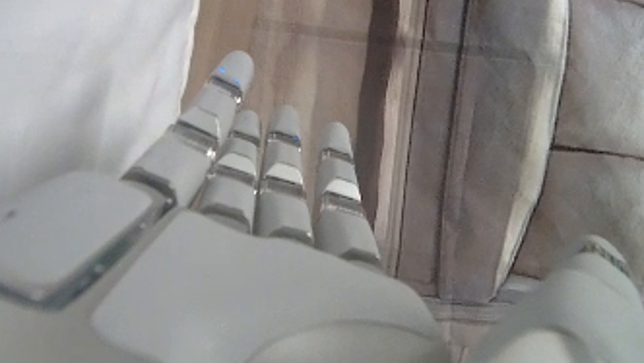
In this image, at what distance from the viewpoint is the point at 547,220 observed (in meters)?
0.54

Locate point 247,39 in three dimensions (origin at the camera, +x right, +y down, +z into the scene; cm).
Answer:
(-9.0, -15.9, 50.8)

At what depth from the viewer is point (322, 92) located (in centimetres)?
53.4

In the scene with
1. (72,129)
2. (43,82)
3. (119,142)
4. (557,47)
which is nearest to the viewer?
(43,82)

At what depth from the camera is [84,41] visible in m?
0.17

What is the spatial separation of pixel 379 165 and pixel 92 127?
386 mm

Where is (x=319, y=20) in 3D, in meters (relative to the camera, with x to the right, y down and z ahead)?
(-0.003, -0.189, 0.529)

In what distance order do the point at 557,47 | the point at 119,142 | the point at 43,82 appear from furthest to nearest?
1. the point at 557,47
2. the point at 119,142
3. the point at 43,82

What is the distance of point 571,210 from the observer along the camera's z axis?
0.54 m

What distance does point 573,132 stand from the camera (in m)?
0.52

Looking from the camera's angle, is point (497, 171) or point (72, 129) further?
point (497, 171)

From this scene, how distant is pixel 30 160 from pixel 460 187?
47.8 centimetres

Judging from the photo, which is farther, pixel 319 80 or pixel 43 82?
pixel 319 80

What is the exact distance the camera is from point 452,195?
54.5cm

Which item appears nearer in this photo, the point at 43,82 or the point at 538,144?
the point at 43,82

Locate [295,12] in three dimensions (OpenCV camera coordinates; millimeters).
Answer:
(-33, -198, 529)

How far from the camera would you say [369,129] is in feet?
1.76

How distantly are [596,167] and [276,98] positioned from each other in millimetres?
399

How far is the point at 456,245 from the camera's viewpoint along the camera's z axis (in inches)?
21.62

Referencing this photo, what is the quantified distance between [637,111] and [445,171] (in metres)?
0.25

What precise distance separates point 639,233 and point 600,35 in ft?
0.75

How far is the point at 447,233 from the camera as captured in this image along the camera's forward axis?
54.8 cm

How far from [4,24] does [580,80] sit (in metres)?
0.56
